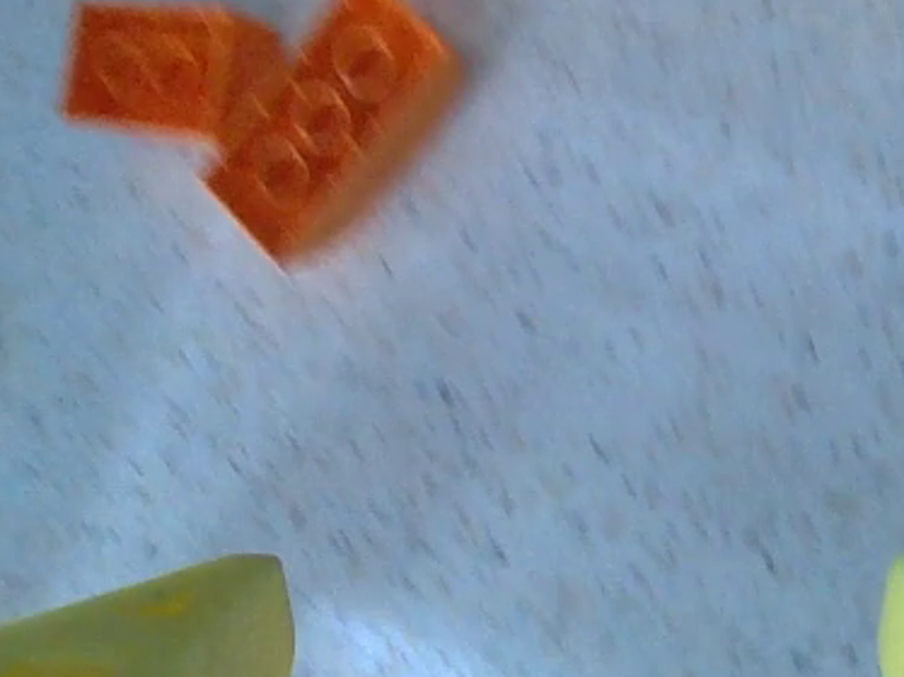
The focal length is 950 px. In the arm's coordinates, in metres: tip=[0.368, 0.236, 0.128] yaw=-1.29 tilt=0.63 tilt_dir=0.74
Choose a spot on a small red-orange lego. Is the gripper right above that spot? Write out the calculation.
Small red-orange lego: pixel (375, 76)
Where the gripper would land: (744, 461)
Offset right in the picture ≈ -0.076 m
Offset up in the picture ≈ 0.084 m
Picture right, in the arm's axes = (cos(yaw), sin(yaw)) = (cos(-1.29), sin(-1.29)) = (0.277, -0.961)
Picture up, in the arm's axes = (-sin(yaw), cos(yaw)) = (0.961, 0.277)
Move = offset right × picture right + offset up × picture up = -0.076 × (0.277, -0.961) + 0.084 × (0.961, 0.277) = (0.060, 0.096) m
Goal = tip + move = (0.368, 0.236) + (0.060, 0.096) = (0.428, 0.332) m
Distance to move = √(0.060² + 0.096²) = 0.113 m
Lined up (within 0.02 m)? 0.113 ≥ 0.02, so no
